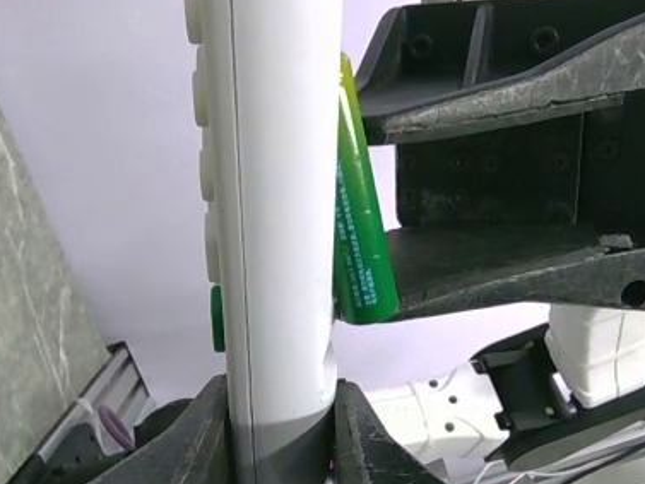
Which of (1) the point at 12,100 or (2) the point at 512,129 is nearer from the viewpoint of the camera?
(2) the point at 512,129

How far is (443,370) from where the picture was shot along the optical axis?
79.1cm

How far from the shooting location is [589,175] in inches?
7.12

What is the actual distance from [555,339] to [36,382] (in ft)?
1.299

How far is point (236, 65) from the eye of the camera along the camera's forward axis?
0.087m

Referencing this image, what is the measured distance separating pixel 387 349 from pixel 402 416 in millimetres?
308

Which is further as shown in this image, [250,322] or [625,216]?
[625,216]

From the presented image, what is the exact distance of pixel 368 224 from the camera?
0.377 feet

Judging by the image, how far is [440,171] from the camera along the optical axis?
0.192 meters

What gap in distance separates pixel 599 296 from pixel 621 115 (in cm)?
4.9

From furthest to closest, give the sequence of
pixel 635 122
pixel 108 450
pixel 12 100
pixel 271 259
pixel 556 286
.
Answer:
pixel 12 100
pixel 108 450
pixel 635 122
pixel 556 286
pixel 271 259

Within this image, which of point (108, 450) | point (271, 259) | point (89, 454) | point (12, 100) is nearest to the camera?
point (271, 259)

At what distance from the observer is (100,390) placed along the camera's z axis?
0.630 meters

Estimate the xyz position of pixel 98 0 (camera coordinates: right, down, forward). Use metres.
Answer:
(-0.221, -0.236, 0.682)

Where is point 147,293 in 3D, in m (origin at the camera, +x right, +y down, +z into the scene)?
(-0.192, 0.057, 0.732)

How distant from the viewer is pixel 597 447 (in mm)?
749

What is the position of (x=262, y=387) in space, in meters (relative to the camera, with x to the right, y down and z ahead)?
(-0.010, 0.024, 0.110)

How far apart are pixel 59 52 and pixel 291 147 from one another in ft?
2.203

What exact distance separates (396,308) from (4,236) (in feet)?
1.703

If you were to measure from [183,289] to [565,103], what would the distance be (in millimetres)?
634

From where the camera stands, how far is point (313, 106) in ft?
0.302

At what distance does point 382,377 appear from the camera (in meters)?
0.788

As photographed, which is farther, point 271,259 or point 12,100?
point 12,100
